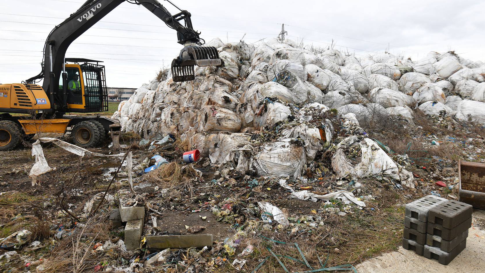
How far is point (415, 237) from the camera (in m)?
2.738
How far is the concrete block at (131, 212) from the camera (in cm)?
309.8
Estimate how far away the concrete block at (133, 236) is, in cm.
280.7
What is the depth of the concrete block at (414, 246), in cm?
276.0
